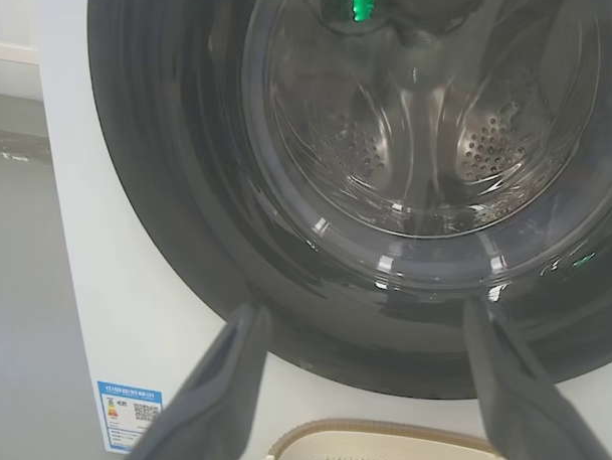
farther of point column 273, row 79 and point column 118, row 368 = Point column 118, row 368
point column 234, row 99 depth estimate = 368 millimeters
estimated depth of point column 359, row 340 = 416 millimeters
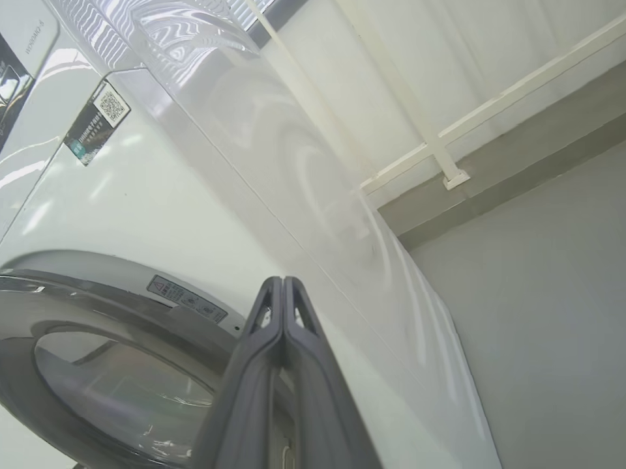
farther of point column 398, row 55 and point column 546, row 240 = Point column 398, row 55
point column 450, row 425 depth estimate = 381 millimeters
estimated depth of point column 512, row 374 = 631 millimeters
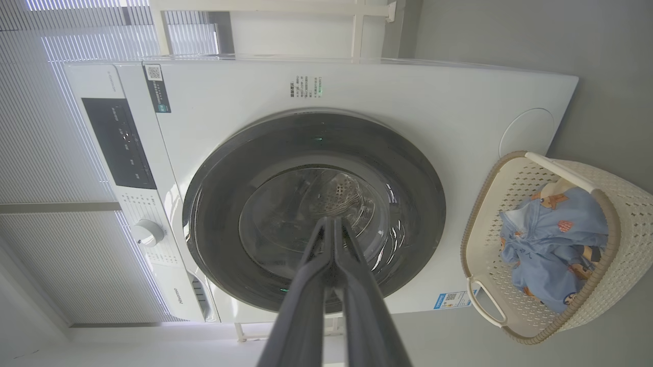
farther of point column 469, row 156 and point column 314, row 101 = Point column 469, row 156
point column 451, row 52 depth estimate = 779 millimeters
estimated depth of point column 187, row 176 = 415 millimeters
